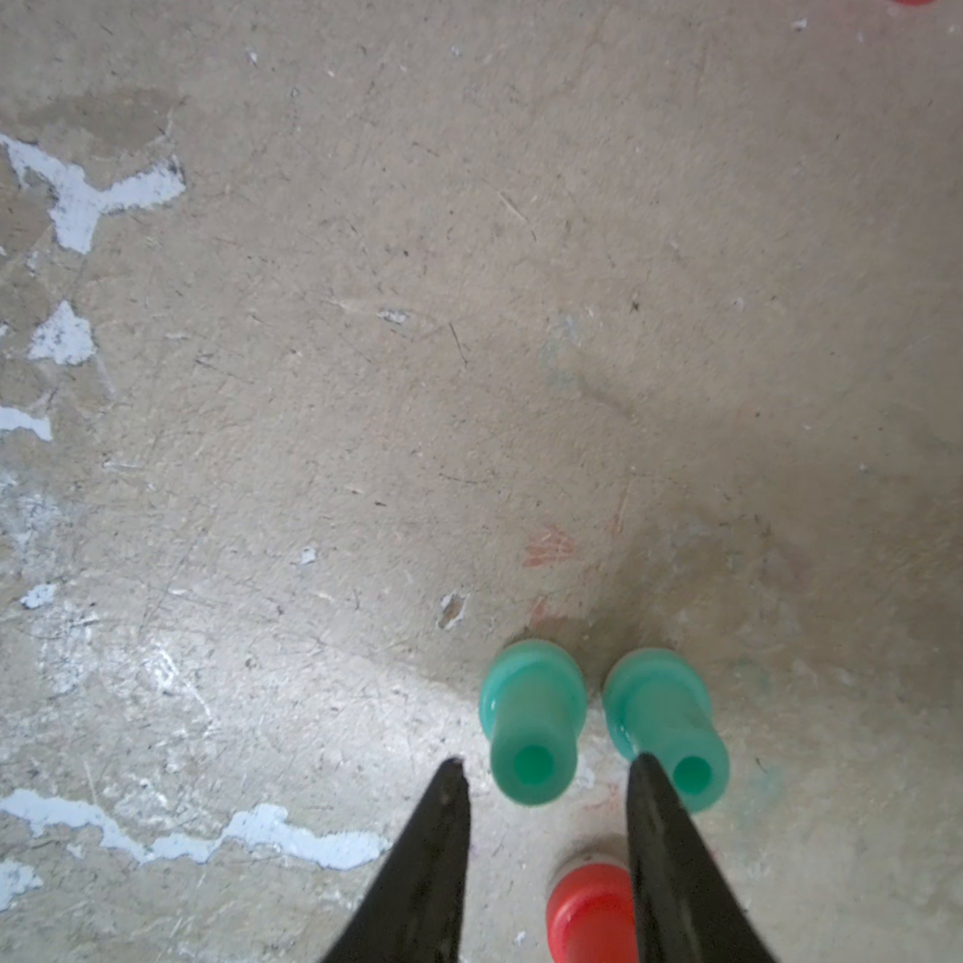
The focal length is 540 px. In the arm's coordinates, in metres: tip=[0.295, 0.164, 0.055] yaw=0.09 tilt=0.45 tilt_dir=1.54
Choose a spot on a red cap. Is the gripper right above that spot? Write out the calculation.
Red cap: at (593, 894)
Spot straight below the gripper: (544, 753)
Offset right in the picture: about 0.013 m
Offset up in the picture: about -0.045 m
Picture right, in the arm's axes = (cos(yaw), sin(yaw)) = (cos(0.09), sin(0.09)) = (0.996, 0.090)
Picture up, in the arm's axes = (-sin(yaw), cos(yaw)) = (-0.090, 0.996)
Move = offset right * picture right + offset up * picture up = 0.013 * (0.996, 0.090) + (-0.045) * (-0.090, 0.996) = (0.017, -0.044) m
Goal = tip + move = (0.295, 0.164) + (0.017, -0.044) = (0.312, 0.120) m
Distance to move = sqrt(0.017^2 + (-0.044)^2) = 0.047 m
Lined up (within 0.02 m)? 0.047 >= 0.02, so no
